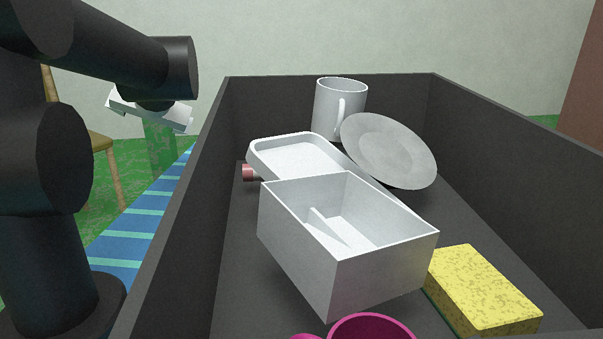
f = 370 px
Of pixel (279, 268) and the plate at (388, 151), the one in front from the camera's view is pixel (279, 268).
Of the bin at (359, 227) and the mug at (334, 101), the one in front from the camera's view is the bin.
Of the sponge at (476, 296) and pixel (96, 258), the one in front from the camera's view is the sponge at (476, 296).
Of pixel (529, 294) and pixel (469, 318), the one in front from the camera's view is pixel (469, 318).
